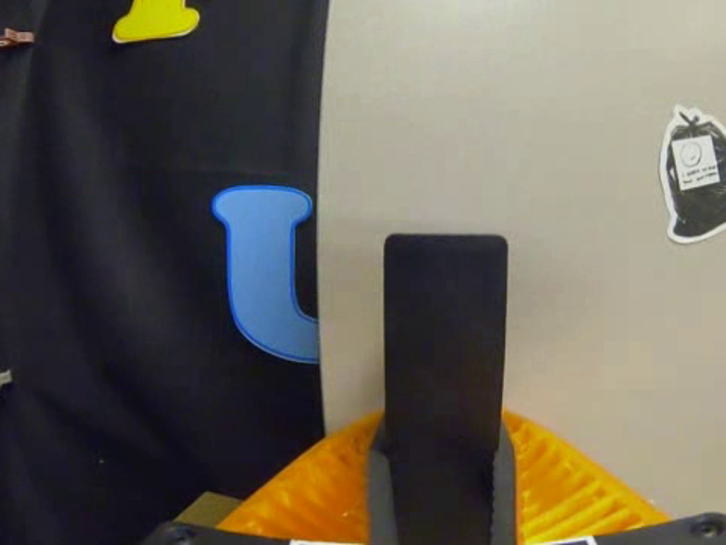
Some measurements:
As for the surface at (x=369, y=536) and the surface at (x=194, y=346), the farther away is the surface at (x=194, y=346).
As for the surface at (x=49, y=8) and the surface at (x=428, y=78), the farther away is the surface at (x=49, y=8).
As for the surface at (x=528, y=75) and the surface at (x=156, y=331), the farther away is the surface at (x=156, y=331).
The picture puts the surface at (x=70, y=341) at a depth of 75.4cm.
